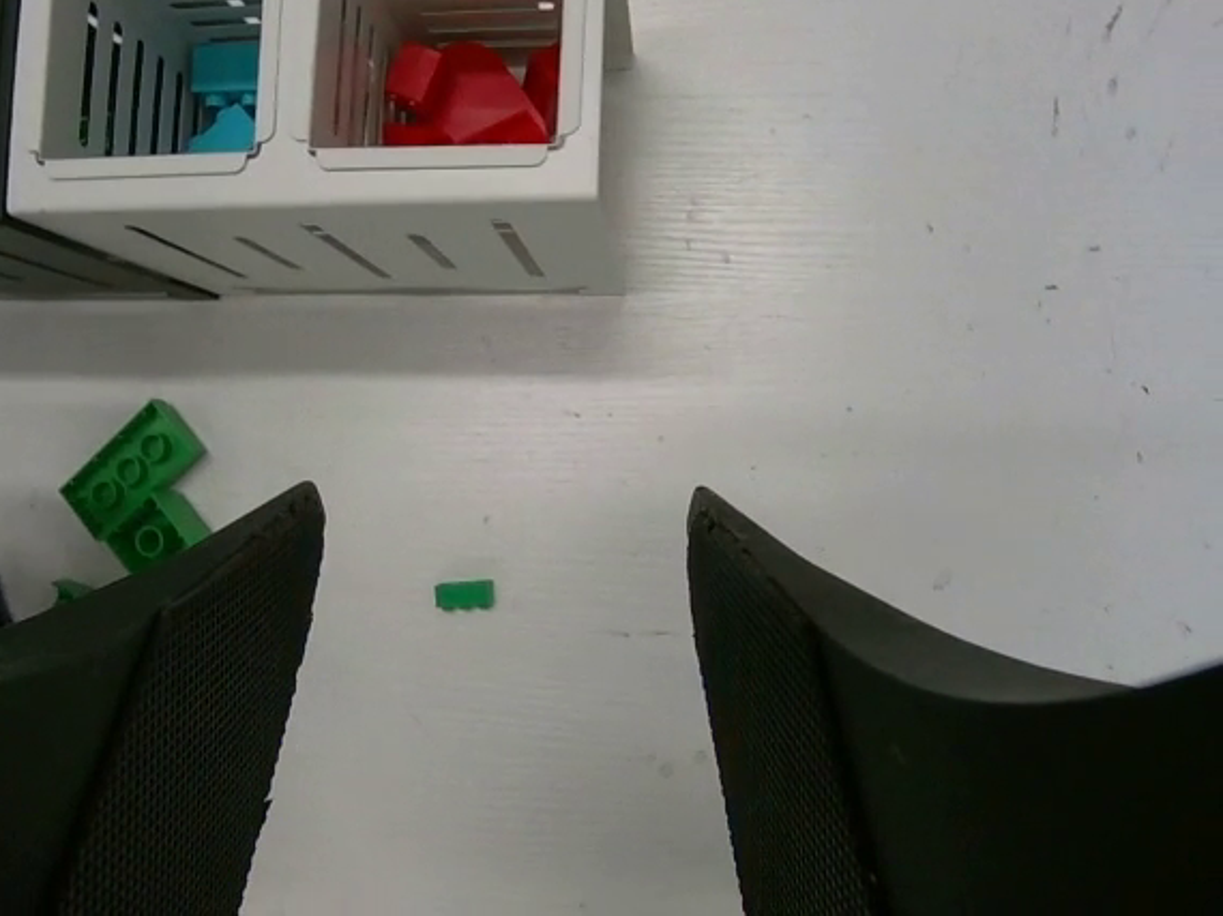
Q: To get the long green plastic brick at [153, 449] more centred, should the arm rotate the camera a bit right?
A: no
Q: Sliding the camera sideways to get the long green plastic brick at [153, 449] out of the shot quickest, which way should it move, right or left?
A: right
